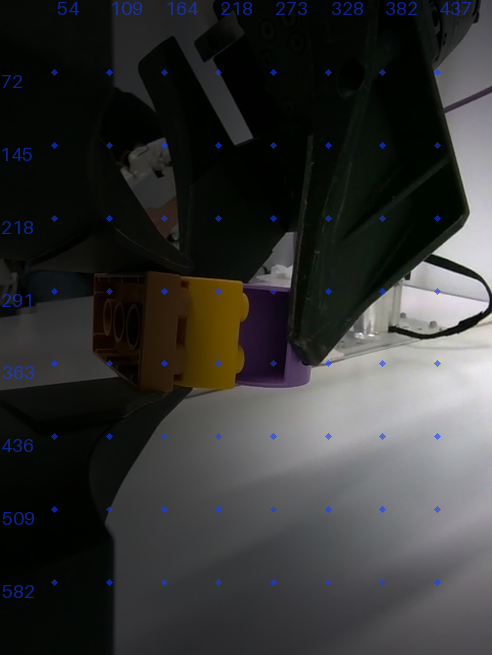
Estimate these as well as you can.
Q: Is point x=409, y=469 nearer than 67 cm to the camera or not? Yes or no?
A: Yes
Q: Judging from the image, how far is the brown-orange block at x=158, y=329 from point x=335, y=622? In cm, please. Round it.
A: 18 cm
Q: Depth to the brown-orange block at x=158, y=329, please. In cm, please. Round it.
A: 11 cm
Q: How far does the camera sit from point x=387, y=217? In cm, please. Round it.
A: 13 cm
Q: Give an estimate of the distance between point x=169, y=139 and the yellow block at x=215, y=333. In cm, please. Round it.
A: 11 cm
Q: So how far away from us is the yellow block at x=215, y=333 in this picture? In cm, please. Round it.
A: 11 cm
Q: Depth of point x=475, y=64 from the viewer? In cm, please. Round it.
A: 72 cm
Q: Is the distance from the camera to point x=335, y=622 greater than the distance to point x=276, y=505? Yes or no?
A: No
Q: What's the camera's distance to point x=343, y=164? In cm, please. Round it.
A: 11 cm
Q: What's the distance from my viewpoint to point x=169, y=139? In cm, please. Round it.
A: 17 cm
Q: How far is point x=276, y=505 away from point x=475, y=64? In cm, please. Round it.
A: 85 cm
